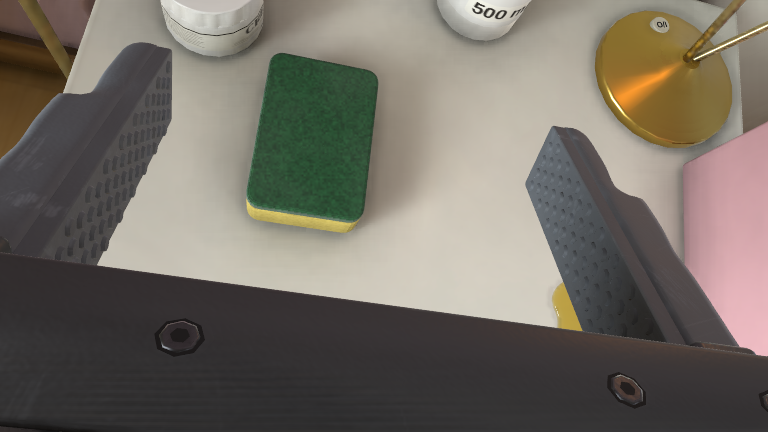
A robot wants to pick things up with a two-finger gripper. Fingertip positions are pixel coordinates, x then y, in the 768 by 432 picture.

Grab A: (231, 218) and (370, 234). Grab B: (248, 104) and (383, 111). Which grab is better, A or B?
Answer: B

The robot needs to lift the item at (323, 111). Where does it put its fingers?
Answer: [[238, 137], [382, 162]]

